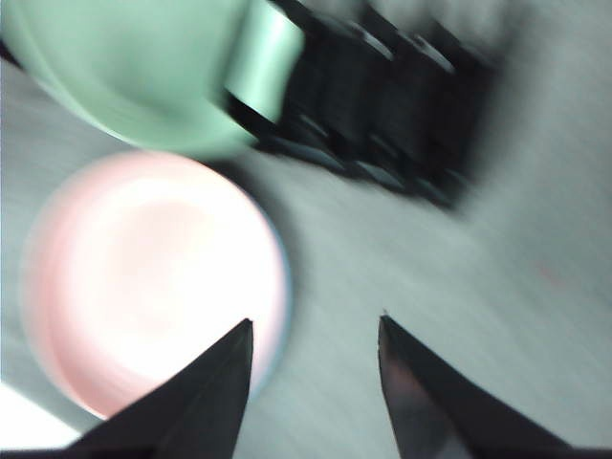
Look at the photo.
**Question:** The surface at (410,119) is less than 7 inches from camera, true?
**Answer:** No

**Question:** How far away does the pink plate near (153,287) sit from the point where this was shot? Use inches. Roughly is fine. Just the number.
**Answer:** 14

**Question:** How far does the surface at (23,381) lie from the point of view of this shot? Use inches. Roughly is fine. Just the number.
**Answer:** 15

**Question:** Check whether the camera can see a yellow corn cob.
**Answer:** No

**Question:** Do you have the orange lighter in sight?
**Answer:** No

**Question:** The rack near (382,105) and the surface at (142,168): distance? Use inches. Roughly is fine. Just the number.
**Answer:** 8

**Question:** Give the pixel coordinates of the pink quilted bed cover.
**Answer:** Not in view

